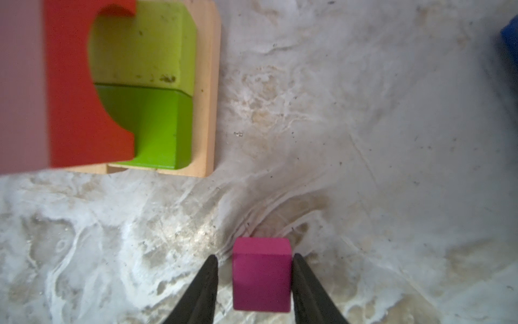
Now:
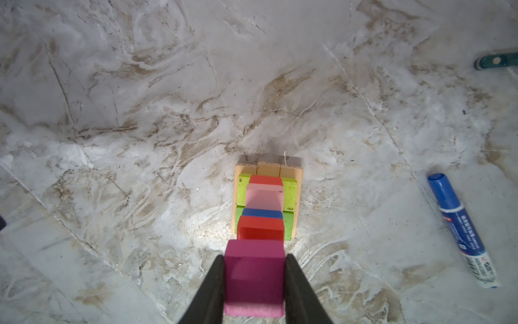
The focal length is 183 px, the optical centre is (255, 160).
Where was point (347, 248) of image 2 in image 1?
[327, 206]
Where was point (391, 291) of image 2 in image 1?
[422, 300]
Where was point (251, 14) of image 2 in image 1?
out of view
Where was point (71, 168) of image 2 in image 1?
out of view
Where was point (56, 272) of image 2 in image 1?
out of view
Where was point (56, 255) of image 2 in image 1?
out of view
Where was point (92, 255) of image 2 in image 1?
out of view
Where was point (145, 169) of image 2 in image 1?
out of view
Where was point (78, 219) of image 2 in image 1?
out of view
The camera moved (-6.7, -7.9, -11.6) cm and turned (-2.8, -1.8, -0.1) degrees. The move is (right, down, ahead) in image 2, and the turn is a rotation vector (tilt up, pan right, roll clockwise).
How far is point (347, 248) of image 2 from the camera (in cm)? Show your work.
Same point in image 1: (327, 206)
Lens distortion: small, but non-square pixels can throw off triangulation
Estimated depth ~ 21.7 cm
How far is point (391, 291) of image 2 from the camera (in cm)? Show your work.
Same point in image 1: (422, 300)
Lens distortion: small, but non-square pixels can throw off triangulation
Estimated depth ~ 22.0 cm
